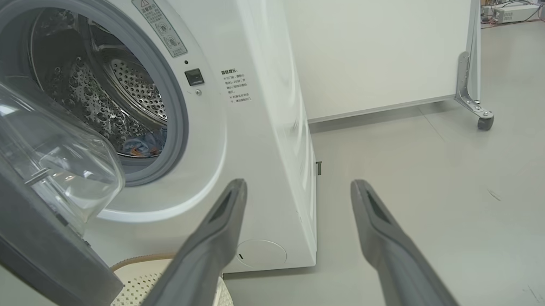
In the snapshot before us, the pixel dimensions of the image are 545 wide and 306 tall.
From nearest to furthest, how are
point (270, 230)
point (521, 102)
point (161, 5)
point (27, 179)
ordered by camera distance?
point (27, 179) < point (161, 5) < point (270, 230) < point (521, 102)

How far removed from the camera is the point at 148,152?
545 mm

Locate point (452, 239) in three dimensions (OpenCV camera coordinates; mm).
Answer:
(363, 173, 507)

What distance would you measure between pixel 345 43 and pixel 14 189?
3.194ft

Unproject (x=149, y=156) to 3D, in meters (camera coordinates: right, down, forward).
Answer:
(-0.243, 0.009, 0.550)

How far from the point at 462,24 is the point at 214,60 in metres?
0.936

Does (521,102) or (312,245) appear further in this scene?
(521,102)

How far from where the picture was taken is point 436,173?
2.298 feet

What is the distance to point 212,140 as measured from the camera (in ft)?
1.387

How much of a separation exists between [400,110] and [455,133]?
31.0cm

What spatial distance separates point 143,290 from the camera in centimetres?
55.6

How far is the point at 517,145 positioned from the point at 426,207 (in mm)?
359

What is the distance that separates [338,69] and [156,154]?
72.1 cm

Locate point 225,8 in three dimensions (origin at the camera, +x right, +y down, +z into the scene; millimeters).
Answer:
(-51, -157, 318)

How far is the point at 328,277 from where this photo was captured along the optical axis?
512mm

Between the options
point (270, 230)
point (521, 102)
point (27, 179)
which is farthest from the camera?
point (521, 102)

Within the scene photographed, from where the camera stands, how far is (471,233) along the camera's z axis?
0.503 metres

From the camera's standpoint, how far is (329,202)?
724 millimetres

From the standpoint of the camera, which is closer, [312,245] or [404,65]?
[312,245]

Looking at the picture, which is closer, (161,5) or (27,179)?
(27,179)

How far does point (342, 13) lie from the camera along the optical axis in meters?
0.922

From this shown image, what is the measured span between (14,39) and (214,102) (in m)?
0.293

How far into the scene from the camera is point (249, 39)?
1.096ft
